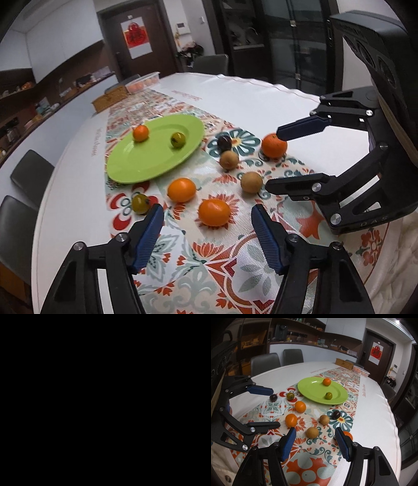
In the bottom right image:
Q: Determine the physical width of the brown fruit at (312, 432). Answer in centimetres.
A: 3.1 centimetres
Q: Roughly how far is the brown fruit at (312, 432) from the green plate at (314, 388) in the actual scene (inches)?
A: 9.1 inches
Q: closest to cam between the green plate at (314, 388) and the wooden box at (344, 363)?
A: the green plate
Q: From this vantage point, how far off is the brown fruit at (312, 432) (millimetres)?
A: 171 millimetres
